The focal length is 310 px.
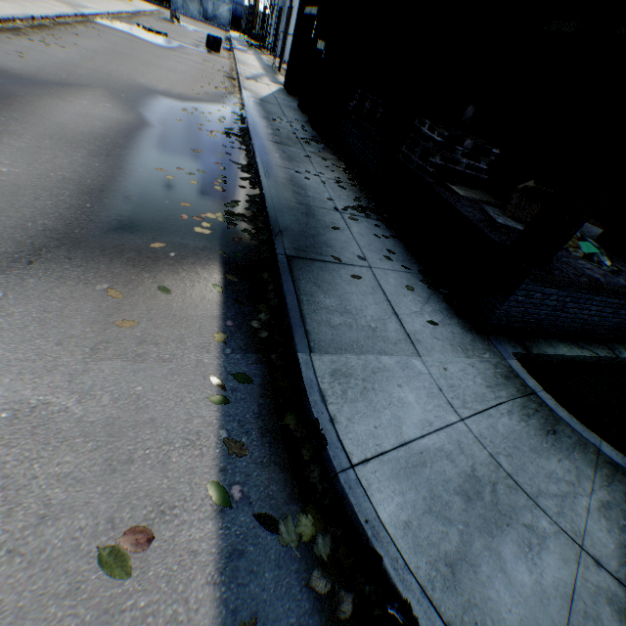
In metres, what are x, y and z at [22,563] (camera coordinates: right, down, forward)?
(-1.55, 1.34, 1.68)

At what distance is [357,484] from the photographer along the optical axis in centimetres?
230

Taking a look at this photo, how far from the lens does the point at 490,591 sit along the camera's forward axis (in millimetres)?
2041

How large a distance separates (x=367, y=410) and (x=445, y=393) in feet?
3.28

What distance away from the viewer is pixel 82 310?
297 cm

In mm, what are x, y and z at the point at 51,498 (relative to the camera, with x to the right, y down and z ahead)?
(-1594, 1129, 1906)

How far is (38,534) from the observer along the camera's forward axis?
69.9 inches

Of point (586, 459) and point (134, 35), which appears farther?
point (134, 35)

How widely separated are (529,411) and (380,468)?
2.10 m

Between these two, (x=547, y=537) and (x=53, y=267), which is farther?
(x=53, y=267)

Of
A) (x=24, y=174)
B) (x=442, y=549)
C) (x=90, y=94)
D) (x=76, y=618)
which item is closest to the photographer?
(x=76, y=618)

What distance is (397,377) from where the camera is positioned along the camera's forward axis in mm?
3244

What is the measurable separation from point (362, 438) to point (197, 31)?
41.6 m

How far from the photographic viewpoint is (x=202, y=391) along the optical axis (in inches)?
107

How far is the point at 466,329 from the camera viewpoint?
14.1ft

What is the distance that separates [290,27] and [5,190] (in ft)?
112

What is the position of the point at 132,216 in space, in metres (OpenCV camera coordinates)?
(-2.51, -1.34, 4.35)

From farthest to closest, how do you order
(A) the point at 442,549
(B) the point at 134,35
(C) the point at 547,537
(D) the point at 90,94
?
1. (B) the point at 134,35
2. (D) the point at 90,94
3. (C) the point at 547,537
4. (A) the point at 442,549

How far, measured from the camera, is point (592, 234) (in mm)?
5676

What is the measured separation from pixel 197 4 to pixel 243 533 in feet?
214

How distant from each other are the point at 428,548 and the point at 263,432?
4.66 ft

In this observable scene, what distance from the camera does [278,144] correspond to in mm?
8469

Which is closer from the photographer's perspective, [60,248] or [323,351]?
[323,351]
